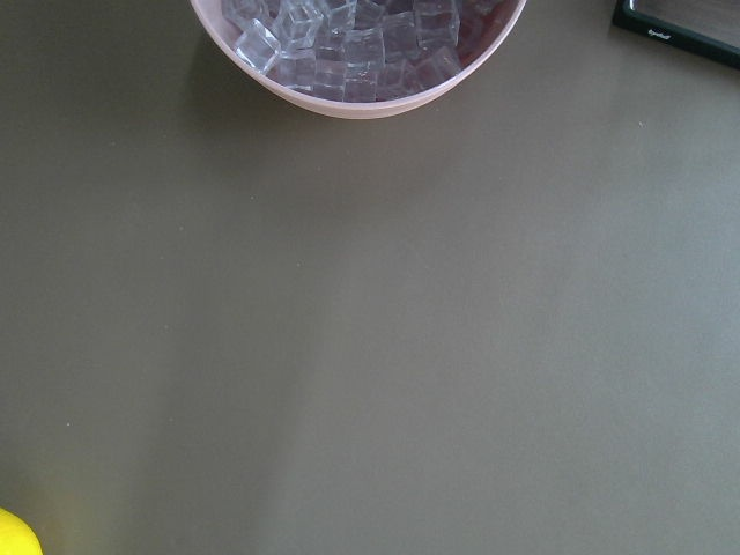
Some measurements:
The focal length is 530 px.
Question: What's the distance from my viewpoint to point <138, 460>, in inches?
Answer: 14.6

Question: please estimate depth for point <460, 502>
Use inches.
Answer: 14.7

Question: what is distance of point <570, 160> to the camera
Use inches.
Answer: 15.2

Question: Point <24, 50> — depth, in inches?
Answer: 15.1

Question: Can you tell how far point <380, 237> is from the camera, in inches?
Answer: 15.0

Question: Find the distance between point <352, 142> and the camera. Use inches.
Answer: 15.1

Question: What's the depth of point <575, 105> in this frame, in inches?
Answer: 15.3

